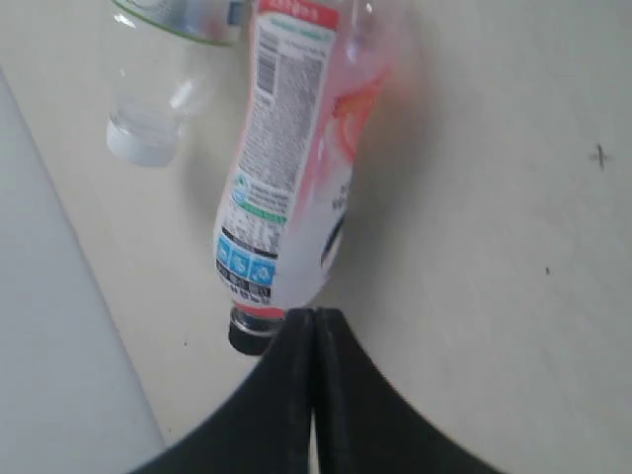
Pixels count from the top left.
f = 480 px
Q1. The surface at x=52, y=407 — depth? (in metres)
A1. 0.367 metres

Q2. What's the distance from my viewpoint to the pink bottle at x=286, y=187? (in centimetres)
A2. 22.1 centimetres

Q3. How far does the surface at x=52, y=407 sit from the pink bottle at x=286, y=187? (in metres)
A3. 0.281 metres

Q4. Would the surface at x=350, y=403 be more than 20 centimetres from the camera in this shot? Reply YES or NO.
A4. NO

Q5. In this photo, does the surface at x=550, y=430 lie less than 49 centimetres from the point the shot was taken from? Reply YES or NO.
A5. YES

